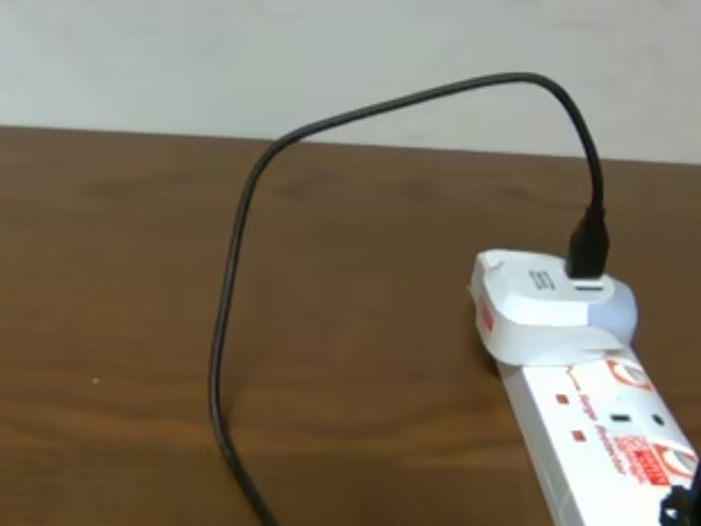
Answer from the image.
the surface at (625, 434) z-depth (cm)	31
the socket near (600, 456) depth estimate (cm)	30
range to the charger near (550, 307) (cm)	35
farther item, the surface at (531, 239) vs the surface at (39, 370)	surface at (531, 239)
